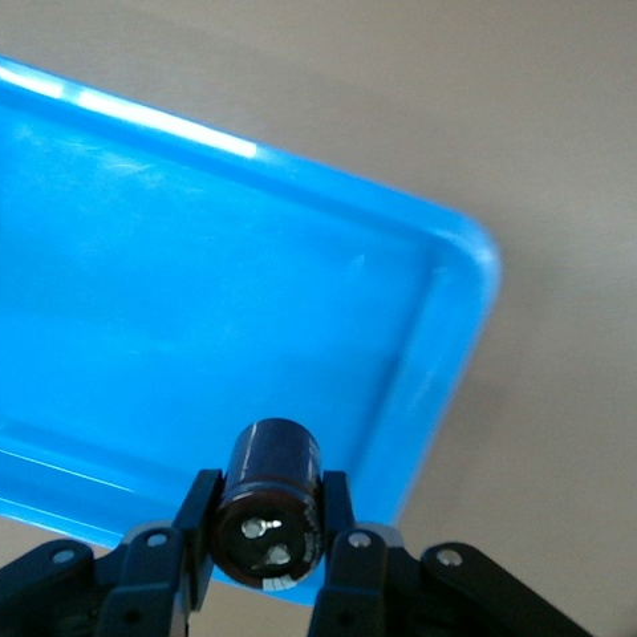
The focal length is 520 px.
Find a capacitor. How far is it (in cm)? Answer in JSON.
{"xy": [267, 502], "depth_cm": 12.4}
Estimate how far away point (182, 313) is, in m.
0.313
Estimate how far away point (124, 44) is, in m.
0.274
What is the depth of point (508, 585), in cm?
10.0
